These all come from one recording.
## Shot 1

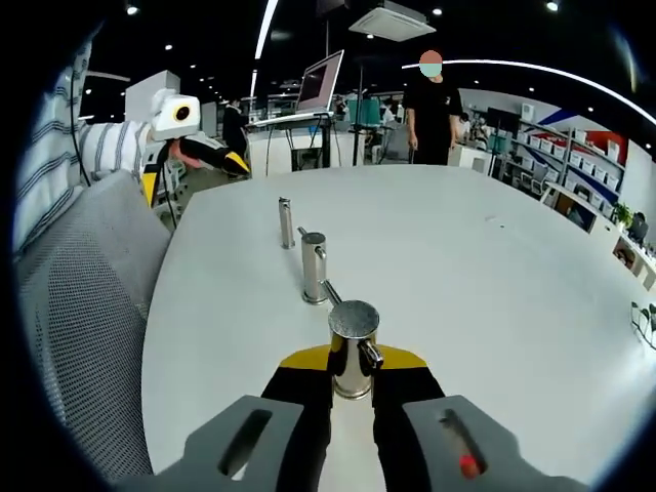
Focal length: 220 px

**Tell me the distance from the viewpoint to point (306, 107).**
71.0 centimeters.

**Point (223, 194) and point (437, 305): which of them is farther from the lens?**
That's point (223, 194).

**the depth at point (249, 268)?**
Approximately 23.4 centimeters.

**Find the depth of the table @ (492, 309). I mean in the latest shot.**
The depth is 18.7 centimeters.

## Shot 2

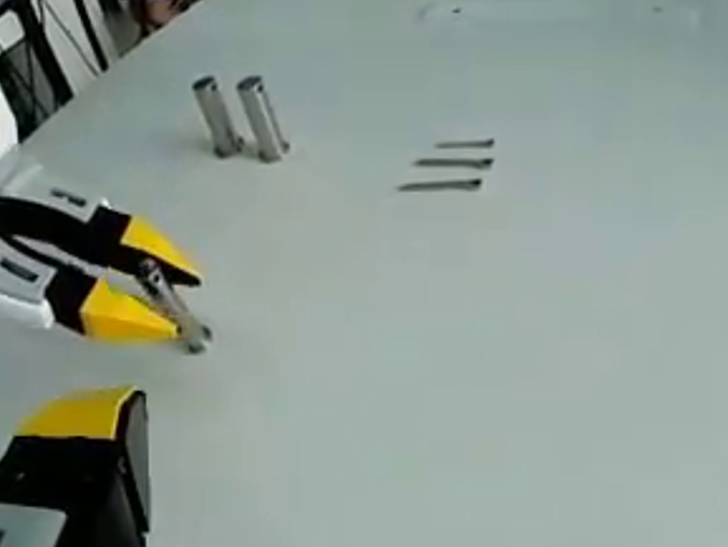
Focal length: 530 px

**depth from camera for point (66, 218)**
25.6 centimeters from the camera.

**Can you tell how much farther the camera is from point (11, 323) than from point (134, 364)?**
Roughly 4.7 centimeters.

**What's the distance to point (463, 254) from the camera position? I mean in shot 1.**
It's roughly 26.9 centimeters from the lens.

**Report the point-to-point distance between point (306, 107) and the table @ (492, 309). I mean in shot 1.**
Around 86.8 centimeters.

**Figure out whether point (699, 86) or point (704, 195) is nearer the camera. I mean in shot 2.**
Point (704, 195) is the nearer one.

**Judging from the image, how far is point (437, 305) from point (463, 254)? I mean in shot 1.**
Roughly 11.7 centimeters.

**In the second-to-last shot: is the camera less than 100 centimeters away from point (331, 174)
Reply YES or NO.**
YES.

